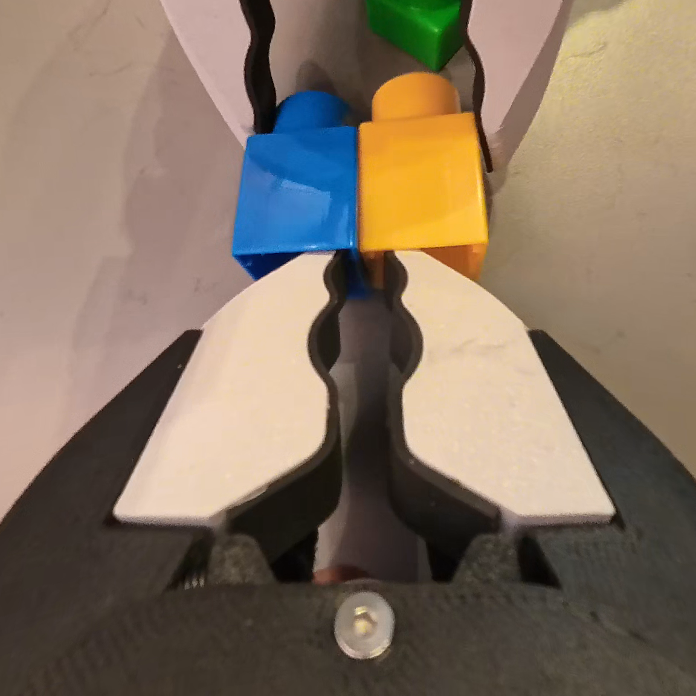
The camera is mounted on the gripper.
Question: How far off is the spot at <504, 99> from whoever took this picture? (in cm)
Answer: Maybe 11.2 cm.

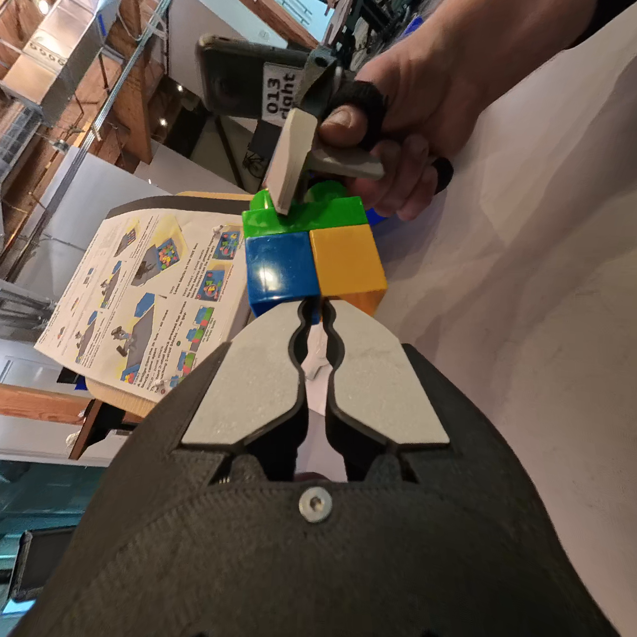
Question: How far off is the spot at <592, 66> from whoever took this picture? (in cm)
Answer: Maybe 23.4 cm.

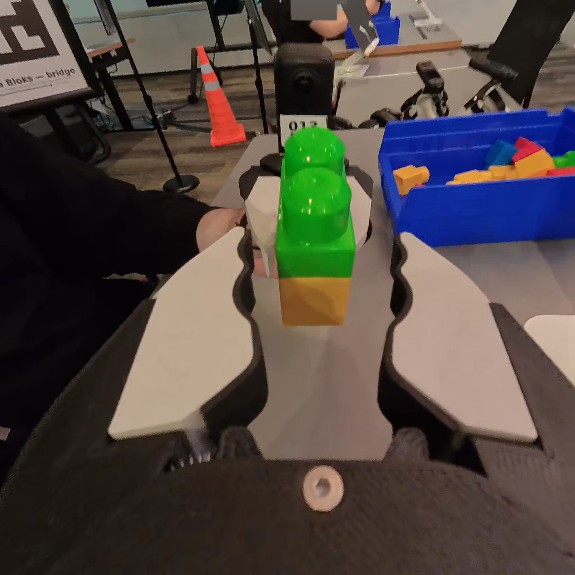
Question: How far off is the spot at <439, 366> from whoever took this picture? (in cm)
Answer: Maybe 7.3 cm.

